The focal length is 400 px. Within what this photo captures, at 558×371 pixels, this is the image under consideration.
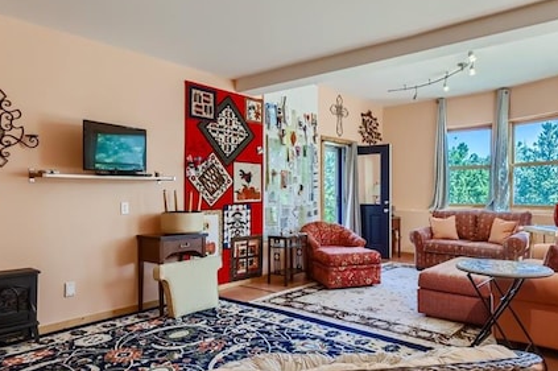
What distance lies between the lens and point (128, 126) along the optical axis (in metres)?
4.42

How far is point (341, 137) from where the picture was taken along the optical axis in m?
7.17

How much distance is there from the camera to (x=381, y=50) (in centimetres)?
399

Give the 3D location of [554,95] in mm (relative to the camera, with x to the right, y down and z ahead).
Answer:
(4324, -1408, 5862)

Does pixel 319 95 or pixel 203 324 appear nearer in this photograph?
pixel 203 324

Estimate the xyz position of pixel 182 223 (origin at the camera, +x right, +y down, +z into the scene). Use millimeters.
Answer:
(-995, 411, 4344)

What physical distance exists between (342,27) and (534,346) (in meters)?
3.07

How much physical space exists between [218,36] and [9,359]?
3.15 m

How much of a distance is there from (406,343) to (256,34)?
10.1 ft

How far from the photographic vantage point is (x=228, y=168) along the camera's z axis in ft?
17.3

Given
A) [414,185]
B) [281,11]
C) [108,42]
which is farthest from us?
[414,185]

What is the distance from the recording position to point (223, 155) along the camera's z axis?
17.2 ft

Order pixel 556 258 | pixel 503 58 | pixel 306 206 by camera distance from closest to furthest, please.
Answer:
pixel 556 258 → pixel 503 58 → pixel 306 206

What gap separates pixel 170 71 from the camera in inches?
189

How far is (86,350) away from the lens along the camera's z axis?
10.6 ft

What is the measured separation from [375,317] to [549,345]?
1510 millimetres

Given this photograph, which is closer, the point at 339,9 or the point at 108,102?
the point at 339,9

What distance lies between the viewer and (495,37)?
3.32 m

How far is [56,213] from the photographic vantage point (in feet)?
12.8

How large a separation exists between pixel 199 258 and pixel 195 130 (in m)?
1.55

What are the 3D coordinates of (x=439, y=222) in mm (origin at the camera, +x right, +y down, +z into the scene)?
(2655, 609, 6282)

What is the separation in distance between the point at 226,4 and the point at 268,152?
2632 mm

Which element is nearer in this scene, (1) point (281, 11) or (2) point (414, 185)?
(1) point (281, 11)
